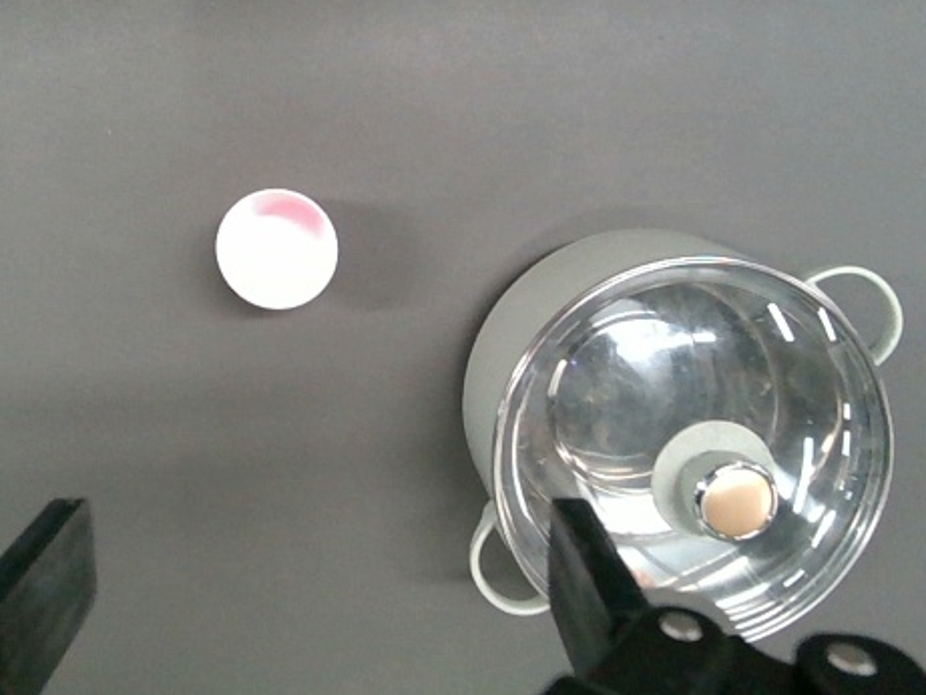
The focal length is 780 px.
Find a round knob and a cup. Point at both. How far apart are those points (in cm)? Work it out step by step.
Round knob: pixel (734, 493), depth ≈ 40.3 cm
Cup: pixel (276, 250), depth ≈ 53.8 cm
Difference in the image plane ≈ 28.3 cm
Depth difference = 53.8 − 40.3 = 13.5 cm
Total distance = √(difference in the image plane² + depth difference²) = √(28.3² + 13.5²) = 31.4 cm
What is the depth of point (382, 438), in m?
0.60
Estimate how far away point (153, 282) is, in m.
0.58
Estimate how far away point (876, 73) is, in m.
0.56
